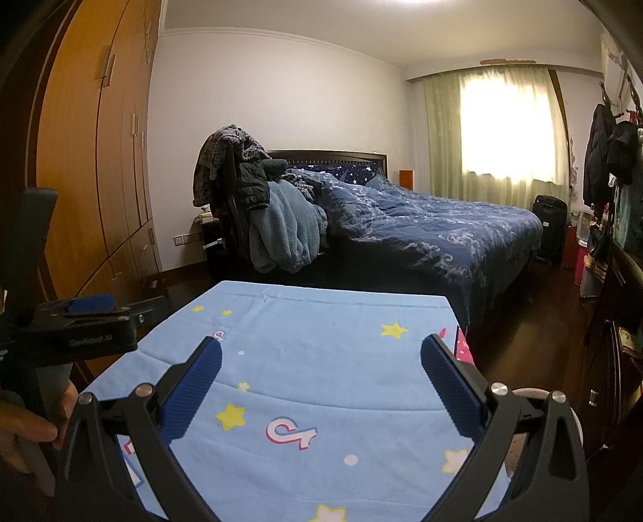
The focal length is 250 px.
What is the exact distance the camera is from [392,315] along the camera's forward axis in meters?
0.446

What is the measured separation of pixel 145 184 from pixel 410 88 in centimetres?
386.7

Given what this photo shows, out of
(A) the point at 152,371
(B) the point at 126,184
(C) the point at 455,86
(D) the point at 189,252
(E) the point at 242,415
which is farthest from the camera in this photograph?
(C) the point at 455,86

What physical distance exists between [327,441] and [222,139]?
91.1 centimetres

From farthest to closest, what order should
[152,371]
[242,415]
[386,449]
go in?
[152,371] → [242,415] → [386,449]

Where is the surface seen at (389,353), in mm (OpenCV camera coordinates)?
(100, 129, 346)

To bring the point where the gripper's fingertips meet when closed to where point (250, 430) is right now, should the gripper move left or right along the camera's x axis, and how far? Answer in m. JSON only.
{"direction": "left", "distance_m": 0.081}

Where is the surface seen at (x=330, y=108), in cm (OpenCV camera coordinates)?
(9.8, -185.3, 245.9)

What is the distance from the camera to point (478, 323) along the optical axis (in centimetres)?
83.4

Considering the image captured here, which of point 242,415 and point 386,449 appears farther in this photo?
point 242,415

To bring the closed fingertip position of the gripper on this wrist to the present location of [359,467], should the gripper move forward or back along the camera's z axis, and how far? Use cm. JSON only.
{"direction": "forward", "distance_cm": 4.9}

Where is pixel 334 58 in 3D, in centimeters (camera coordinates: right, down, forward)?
(15.0, -261.8, 226.2)

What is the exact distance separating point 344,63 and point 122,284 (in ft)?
10.861

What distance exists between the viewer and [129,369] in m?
0.285

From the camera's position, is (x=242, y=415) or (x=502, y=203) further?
(x=502, y=203)

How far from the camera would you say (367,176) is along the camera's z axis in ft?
8.386

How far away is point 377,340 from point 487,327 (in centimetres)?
112.1

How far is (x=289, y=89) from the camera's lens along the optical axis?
7.019 ft

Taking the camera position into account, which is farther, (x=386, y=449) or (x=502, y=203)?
(x=502, y=203)

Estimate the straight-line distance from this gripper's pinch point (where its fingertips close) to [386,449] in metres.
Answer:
0.175

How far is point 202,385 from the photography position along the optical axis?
8.8 cm

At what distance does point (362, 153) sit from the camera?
2.834 meters

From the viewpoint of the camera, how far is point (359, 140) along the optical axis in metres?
2.789

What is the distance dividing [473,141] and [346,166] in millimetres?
1874

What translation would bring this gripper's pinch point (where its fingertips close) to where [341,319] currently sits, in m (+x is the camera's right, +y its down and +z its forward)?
(0.033, 0.060, 0.317)

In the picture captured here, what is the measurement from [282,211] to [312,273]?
0.320 meters

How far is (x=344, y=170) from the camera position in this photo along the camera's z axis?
241.1 centimetres
